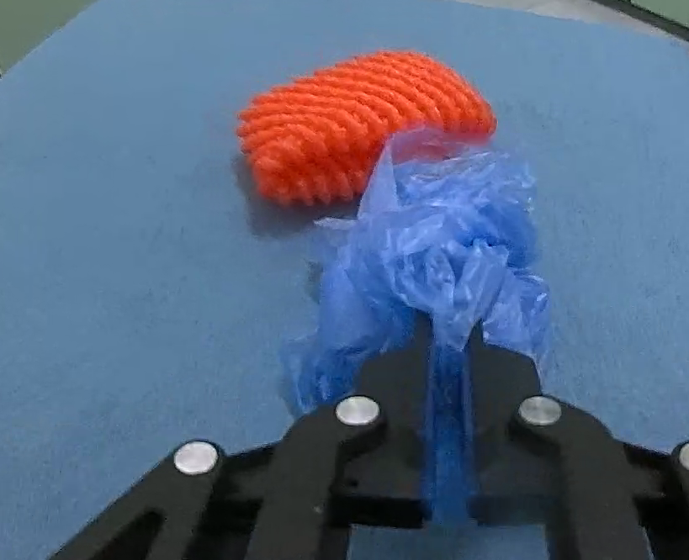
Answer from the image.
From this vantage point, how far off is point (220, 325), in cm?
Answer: 18.1 centimeters
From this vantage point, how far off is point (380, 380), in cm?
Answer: 9.6 centimeters
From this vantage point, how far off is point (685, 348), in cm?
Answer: 16.5 centimeters
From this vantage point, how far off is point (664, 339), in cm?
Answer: 16.8 centimeters
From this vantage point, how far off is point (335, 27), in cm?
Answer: 34.7 centimeters
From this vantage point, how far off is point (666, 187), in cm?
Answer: 22.4 centimeters
